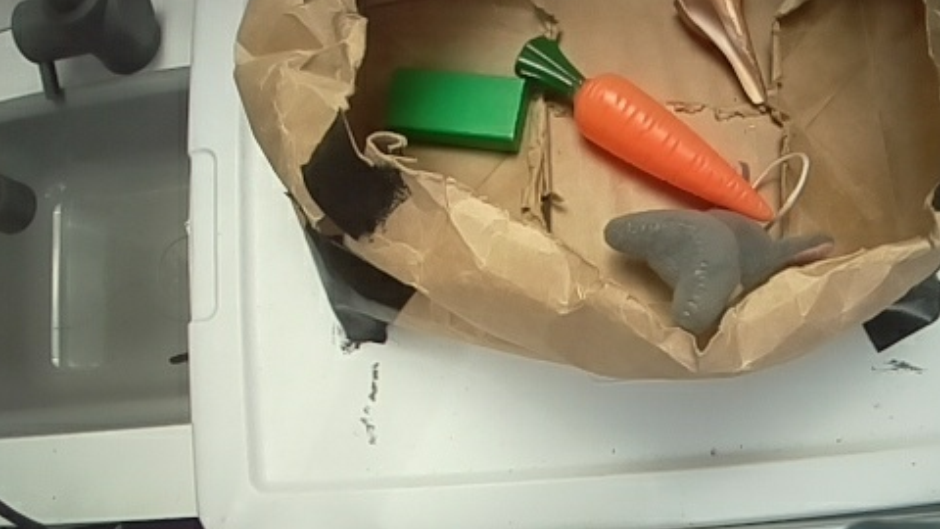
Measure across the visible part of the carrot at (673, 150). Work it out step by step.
Physical size ≈ 12.8 cm
Opposite edges: (521, 55), (772, 212)
Apparent size = √((772 - 521)² + (212 - 55)²) = 296 px
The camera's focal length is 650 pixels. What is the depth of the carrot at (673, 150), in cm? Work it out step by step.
Depth = focal length × physical size / apparent size = 650 × 12.8 / 296 = 28.1 cm
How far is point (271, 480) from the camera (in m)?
0.288
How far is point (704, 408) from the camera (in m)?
0.283
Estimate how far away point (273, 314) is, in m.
0.294
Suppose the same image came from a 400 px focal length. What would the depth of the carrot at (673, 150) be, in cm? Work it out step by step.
Depth = focal length × physical size / apparent size = 400 × 12.8 / 296 = 17.3 cm
